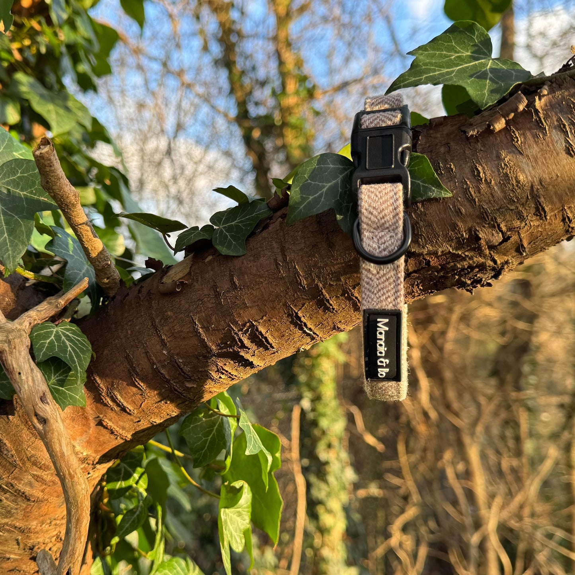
What distance is the ivy leaf at <463, 65> from the camera at? 34.3 cm.
What distance is the small broken branch at <75, 214> from the camera at? 34.8 cm.
What distance is the black metal d-ring from the camera at? 29.7 cm.
What distance is the herringbone fabric strap at <383, 243> from the camera at? 30.1 cm.
What distance is the black label tag from the camera at? 31.3 cm.
What distance is pixel <495, 259> from the camera at? 32.2 cm.
Judging from the image, how far is the ivy leaf at <463, 65> from the black label tag at <382, 344>? 15.7 cm.
